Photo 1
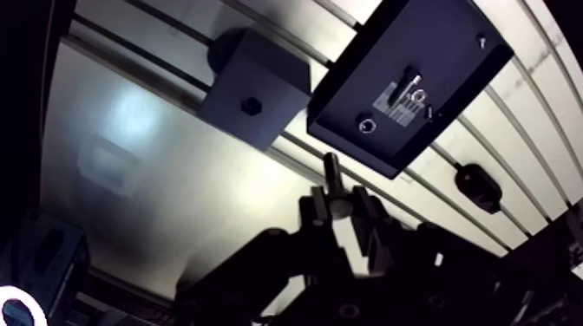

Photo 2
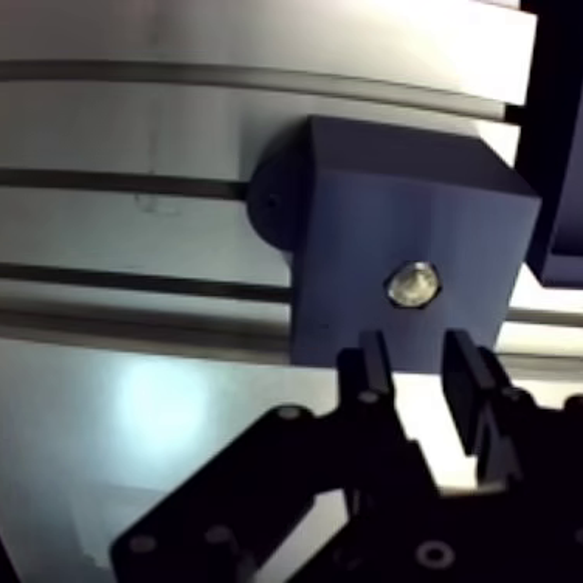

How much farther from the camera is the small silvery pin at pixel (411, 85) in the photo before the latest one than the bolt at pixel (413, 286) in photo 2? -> 11.7 cm
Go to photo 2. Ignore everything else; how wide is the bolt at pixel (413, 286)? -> about 1.8 cm
